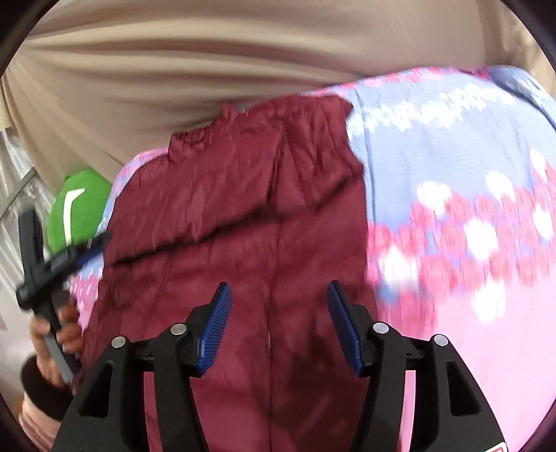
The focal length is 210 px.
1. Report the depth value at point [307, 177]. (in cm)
22.9
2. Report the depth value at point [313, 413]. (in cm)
10.6
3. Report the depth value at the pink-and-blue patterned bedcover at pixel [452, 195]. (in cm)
16.5
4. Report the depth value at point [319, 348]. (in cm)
13.4
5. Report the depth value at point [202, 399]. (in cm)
14.0
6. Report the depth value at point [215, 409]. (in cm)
13.0
